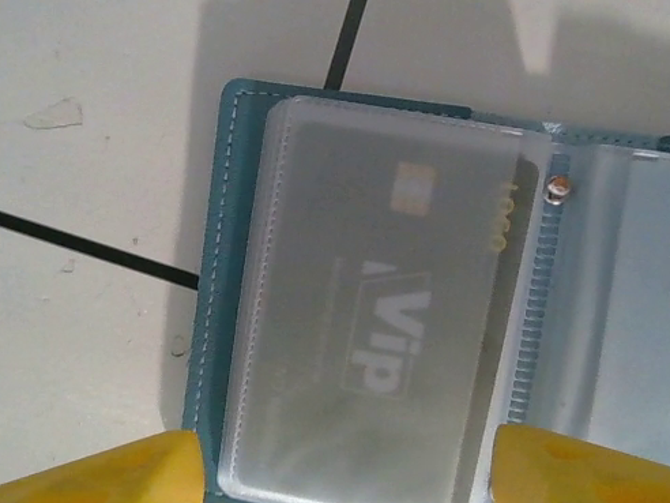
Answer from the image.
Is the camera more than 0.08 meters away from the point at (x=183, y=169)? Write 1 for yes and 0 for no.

1

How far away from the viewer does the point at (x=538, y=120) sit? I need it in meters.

0.128 meters.

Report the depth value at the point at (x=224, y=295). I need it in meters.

0.129 meters.

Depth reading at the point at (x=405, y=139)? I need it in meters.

0.120 meters.

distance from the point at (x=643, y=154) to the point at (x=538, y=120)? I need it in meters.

0.025 meters.

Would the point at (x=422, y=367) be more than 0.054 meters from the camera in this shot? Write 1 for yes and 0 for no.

1

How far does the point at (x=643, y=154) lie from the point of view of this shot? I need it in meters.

0.123 meters.

